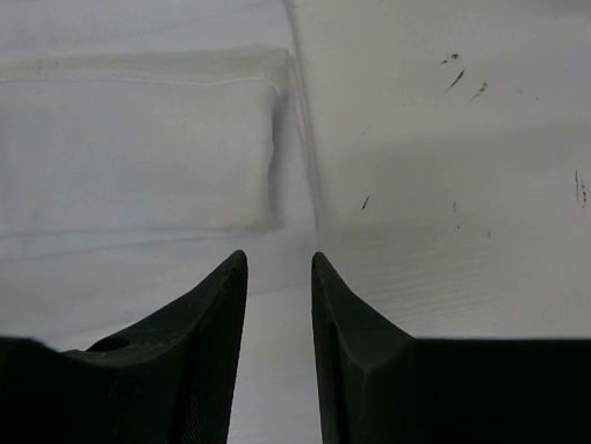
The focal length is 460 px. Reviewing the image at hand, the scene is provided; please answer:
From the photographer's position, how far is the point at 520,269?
23.7 centimetres

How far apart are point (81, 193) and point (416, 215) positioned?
161 millimetres

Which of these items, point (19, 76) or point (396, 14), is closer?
point (19, 76)

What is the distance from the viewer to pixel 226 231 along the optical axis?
218 mm

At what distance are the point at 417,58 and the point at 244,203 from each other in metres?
0.115

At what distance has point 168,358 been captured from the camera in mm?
68

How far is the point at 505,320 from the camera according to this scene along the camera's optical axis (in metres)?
0.236

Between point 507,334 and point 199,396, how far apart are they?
0.203 meters

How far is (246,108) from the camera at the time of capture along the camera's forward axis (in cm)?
21.7

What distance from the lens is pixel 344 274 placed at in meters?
0.226

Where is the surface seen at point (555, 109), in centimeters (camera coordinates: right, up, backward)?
(13.8, 6.0, -23.8)

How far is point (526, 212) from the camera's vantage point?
0.777ft

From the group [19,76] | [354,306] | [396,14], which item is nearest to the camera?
[354,306]

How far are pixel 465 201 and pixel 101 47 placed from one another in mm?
193

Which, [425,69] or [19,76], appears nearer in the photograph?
[19,76]

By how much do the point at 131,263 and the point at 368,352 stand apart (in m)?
0.166

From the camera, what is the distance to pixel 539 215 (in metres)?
0.238

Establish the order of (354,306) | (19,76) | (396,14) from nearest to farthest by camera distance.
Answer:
(354,306) < (19,76) < (396,14)

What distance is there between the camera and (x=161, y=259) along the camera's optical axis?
8.46 inches

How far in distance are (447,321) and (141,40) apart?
0.204m

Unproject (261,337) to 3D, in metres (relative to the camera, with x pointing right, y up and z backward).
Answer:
(-0.016, -0.055, -0.221)

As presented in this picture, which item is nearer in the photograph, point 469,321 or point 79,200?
point 79,200

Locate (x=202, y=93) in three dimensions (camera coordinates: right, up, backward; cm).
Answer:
(-4.4, 6.1, -21.5)
